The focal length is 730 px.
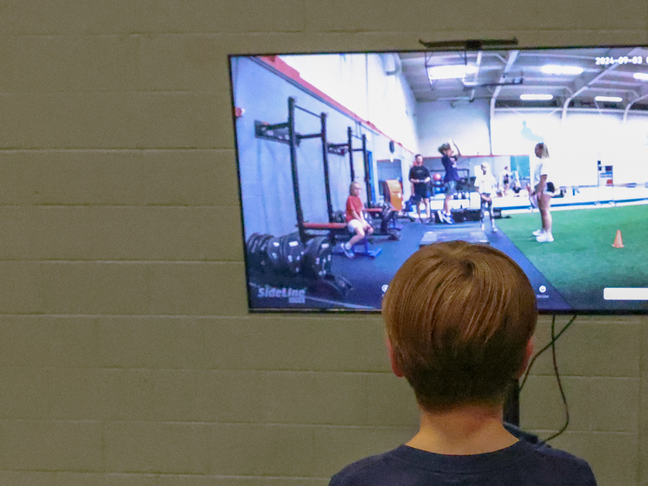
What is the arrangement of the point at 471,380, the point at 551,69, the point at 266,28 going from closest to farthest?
the point at 471,380
the point at 551,69
the point at 266,28

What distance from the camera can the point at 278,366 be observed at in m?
2.51

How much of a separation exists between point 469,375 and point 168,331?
62.9 inches

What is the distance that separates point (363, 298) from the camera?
6.62ft

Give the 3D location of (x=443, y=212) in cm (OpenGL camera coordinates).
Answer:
(31, 8, -191)

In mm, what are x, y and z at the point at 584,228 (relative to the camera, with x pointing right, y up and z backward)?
(677, 40, -1924)

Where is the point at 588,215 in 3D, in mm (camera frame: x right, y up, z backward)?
(684, 72, -1915)

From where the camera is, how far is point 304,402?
2.52m

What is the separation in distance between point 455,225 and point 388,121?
321 millimetres

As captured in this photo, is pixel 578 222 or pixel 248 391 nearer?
pixel 578 222

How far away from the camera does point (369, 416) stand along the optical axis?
2.50 metres

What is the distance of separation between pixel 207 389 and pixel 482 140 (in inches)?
51.0

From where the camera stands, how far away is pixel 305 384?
98.8 inches

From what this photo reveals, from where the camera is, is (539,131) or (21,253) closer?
(539,131)

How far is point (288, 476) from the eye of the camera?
8.42 feet

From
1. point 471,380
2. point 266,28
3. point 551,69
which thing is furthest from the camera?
point 266,28

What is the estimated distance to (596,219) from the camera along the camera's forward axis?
1.92 m

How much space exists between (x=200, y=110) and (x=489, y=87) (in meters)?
0.98

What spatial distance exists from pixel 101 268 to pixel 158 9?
90 centimetres

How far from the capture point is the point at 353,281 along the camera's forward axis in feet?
6.58

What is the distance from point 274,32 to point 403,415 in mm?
1348

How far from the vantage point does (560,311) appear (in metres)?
1.99
